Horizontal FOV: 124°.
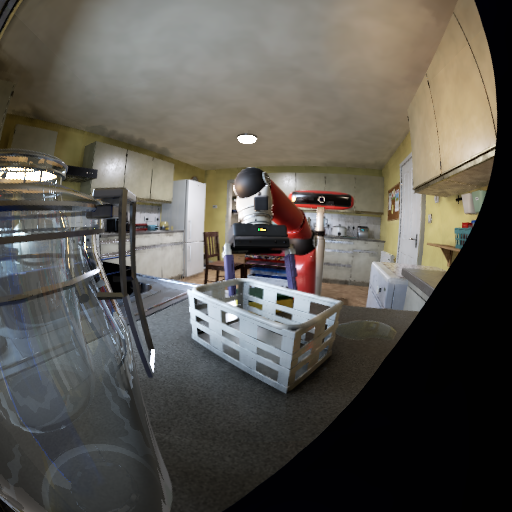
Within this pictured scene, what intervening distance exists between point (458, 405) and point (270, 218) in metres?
0.454

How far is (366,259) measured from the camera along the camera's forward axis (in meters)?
4.119

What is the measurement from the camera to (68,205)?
4.2cm

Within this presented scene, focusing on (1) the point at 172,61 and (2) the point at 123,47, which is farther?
(1) the point at 172,61

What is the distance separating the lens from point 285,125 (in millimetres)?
2778

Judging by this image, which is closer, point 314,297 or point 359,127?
point 314,297

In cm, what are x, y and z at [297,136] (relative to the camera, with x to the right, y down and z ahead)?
(60.9, -175.3, 314.7)

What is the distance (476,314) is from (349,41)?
1908mm

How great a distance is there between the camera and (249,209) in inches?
17.56

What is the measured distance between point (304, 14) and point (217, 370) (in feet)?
5.701

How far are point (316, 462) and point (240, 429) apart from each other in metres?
0.184

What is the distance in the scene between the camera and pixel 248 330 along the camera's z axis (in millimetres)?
224

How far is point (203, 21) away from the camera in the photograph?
0.956m

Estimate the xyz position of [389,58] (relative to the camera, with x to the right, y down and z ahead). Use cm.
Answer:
(98.7, -146.0, 112.2)

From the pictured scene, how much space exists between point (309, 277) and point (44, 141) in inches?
120.39

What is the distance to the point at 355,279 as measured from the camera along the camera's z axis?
4.229m

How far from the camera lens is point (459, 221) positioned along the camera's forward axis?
1270mm

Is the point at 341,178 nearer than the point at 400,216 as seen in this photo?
No

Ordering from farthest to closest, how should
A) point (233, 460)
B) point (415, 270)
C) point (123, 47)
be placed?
point (123, 47), point (415, 270), point (233, 460)

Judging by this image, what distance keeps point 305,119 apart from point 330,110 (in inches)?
15.69

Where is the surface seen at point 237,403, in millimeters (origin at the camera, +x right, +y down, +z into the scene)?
(-16, 131, 183)

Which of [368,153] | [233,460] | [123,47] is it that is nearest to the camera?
[233,460]

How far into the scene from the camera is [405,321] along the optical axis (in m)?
0.361
